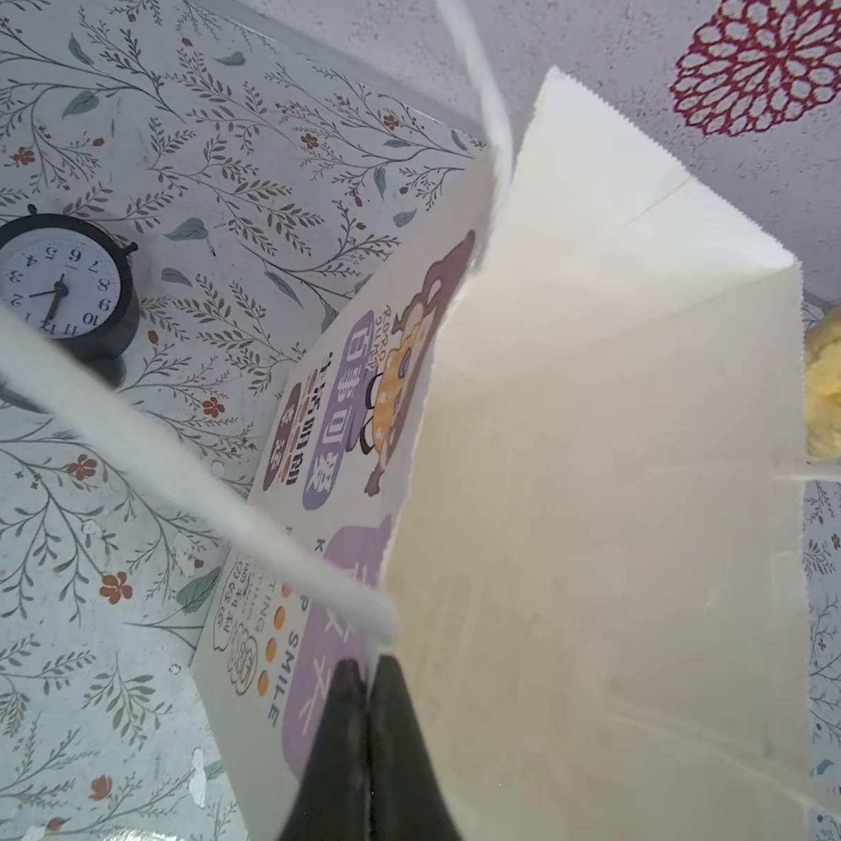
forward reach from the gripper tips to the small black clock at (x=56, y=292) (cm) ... 23.8
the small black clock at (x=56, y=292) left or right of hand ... left
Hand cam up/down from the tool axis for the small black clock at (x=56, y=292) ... up
